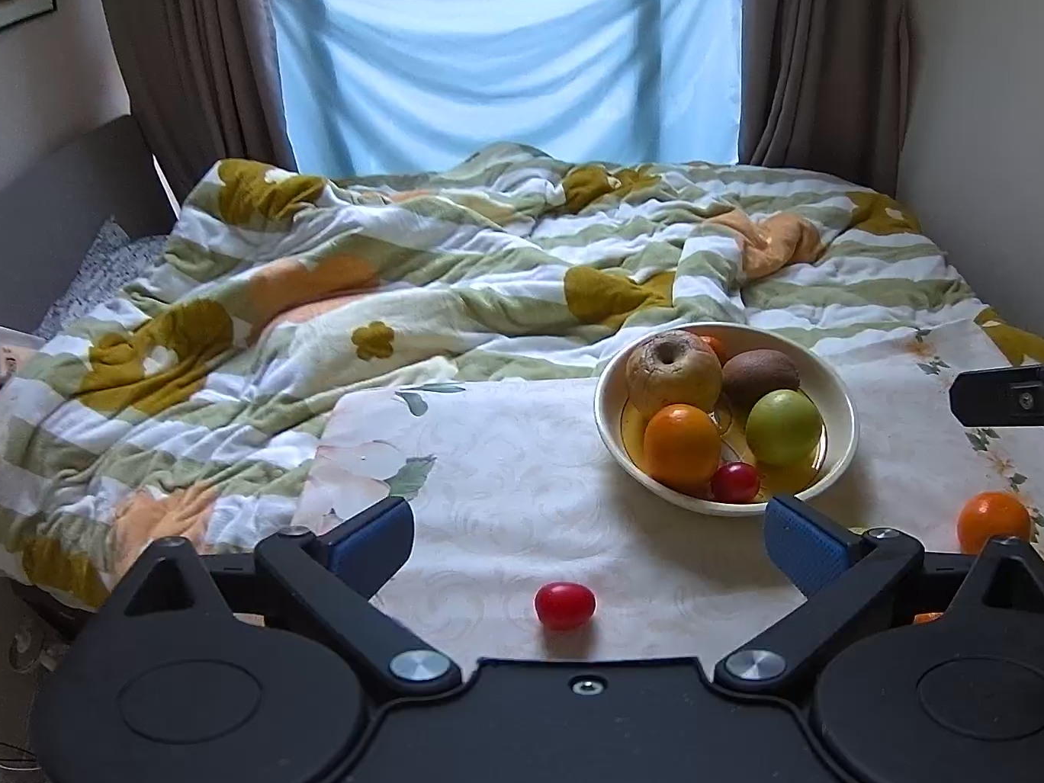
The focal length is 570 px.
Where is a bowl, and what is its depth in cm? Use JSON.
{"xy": [822, 385], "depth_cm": 43.0}
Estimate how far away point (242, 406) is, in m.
0.748
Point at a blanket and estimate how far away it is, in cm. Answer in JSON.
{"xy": [178, 409], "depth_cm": 73.3}
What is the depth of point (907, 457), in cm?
39.6
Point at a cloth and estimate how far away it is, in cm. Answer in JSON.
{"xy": [826, 65], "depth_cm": 123.7}
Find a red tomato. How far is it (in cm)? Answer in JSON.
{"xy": [563, 605], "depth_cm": 30.3}
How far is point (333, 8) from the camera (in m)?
1.197
